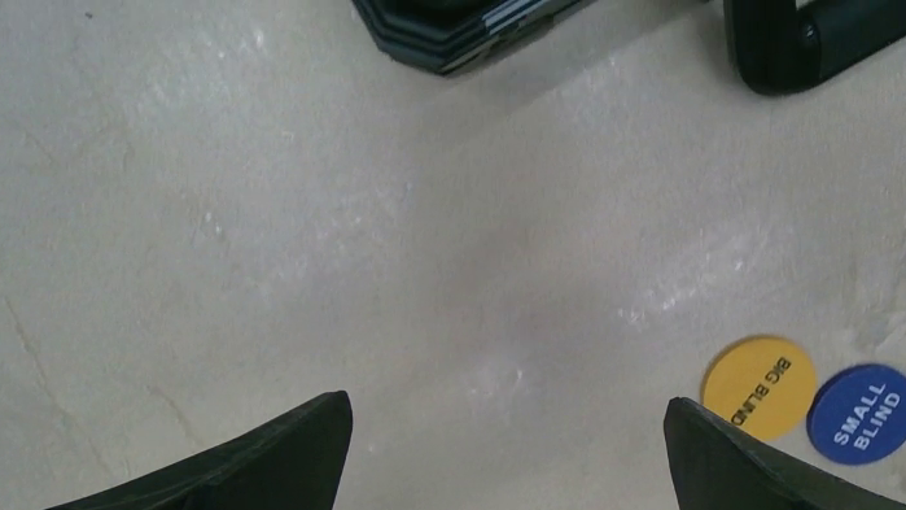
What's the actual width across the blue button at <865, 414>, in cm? 4.7 cm
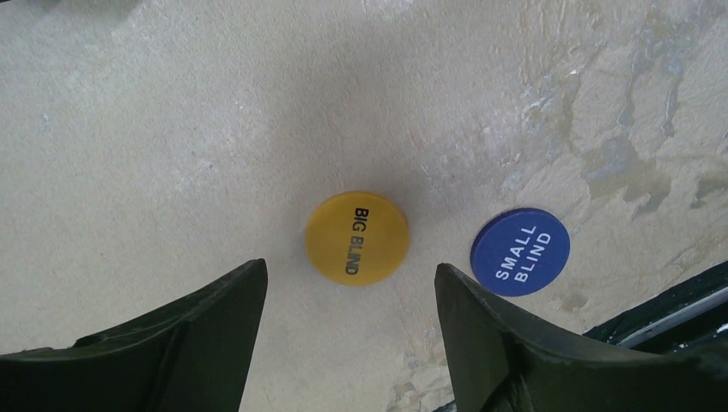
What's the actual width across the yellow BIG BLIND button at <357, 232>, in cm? 4.7 cm
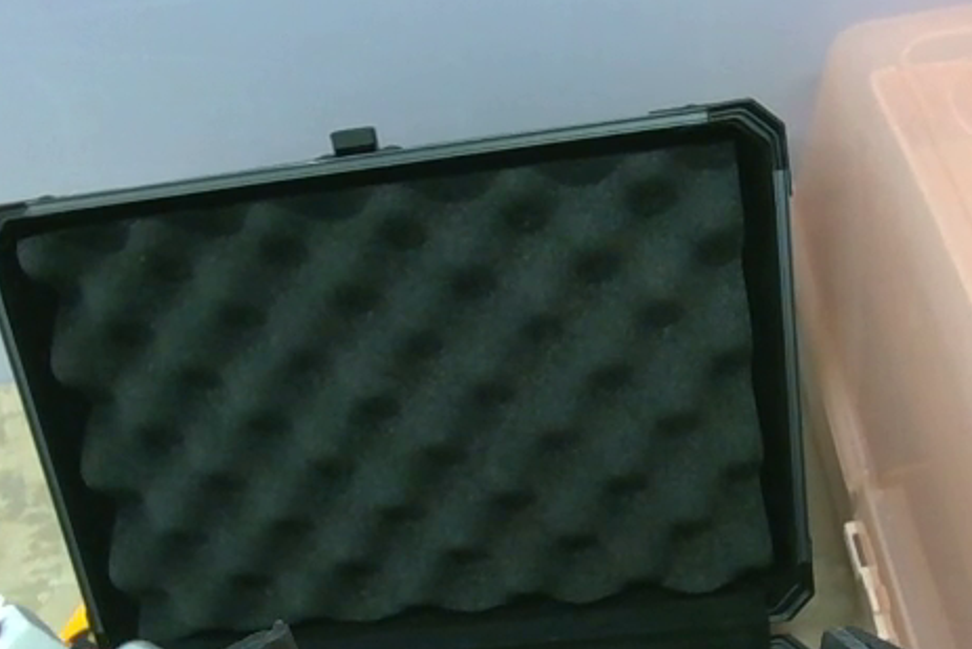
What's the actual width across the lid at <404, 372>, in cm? 20.0 cm
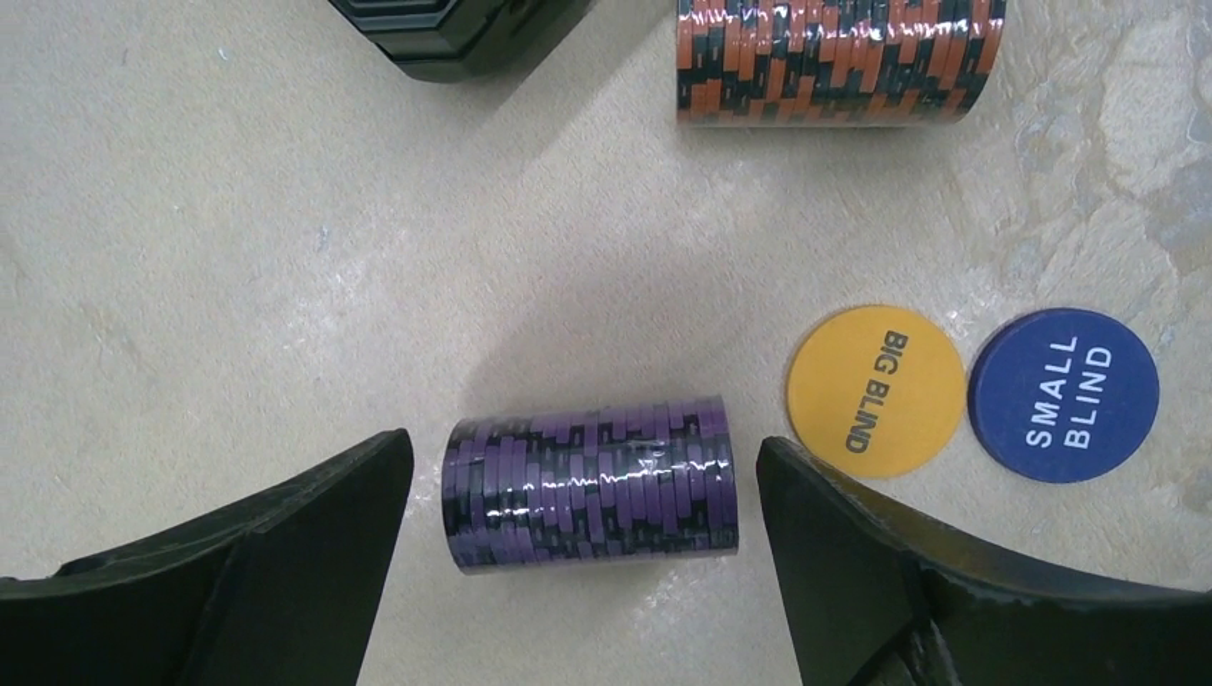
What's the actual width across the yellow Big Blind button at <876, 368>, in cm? 4.8 cm
